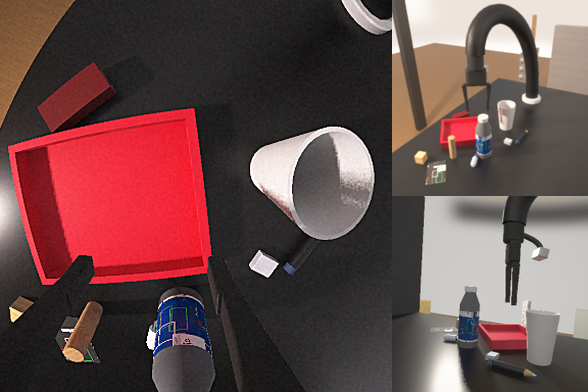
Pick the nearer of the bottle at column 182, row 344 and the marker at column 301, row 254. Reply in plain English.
The bottle is in front.
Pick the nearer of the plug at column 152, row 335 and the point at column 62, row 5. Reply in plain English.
The plug at column 152, row 335 is in front.
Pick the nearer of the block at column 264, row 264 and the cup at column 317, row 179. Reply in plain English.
The cup is in front.
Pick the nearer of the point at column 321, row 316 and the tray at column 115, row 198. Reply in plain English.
The tray at column 115, row 198 is in front.
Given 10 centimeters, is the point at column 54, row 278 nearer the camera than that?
No
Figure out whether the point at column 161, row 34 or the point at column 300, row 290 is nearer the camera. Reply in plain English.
The nearer one is the point at column 161, row 34.
